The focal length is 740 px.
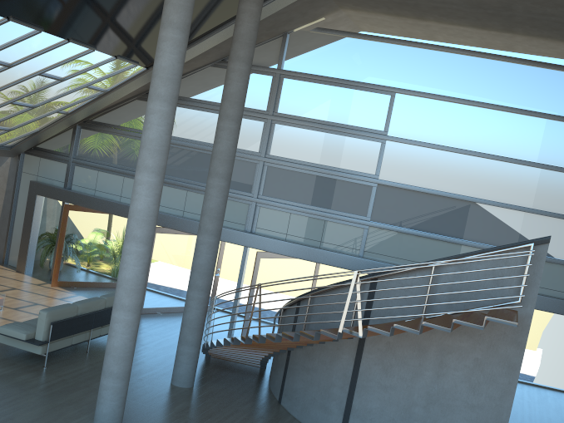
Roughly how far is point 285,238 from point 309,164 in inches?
64.6

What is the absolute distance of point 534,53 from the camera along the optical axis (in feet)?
51.6

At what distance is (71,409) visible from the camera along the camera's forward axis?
10204 millimetres

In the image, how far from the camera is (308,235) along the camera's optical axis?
15451mm

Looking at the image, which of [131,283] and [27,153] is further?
[27,153]

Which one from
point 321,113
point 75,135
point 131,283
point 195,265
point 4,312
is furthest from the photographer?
point 75,135

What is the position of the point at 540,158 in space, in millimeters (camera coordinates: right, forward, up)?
(5072, 14501, 1043)

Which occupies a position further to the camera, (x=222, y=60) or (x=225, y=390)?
(x=222, y=60)

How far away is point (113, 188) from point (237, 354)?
20.3 ft

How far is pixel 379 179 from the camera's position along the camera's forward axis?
1500 cm

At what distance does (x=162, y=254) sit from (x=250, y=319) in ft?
20.8

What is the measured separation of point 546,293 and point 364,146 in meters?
4.67

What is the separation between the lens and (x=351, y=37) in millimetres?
15136

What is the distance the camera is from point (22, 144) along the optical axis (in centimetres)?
1757

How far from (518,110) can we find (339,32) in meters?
3.89

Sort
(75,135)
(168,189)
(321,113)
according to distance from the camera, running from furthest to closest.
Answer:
(75,135) > (168,189) > (321,113)

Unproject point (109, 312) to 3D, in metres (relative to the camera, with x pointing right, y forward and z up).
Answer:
(-3.11, 13.26, -1.82)

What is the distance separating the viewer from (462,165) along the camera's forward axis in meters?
14.7

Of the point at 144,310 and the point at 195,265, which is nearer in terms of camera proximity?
the point at 195,265

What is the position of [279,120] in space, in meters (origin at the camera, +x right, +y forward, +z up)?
(-0.06, 15.53, 1.90)

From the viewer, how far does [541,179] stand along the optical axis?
47.6ft

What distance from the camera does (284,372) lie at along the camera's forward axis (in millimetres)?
12048

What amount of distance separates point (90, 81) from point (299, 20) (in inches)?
172
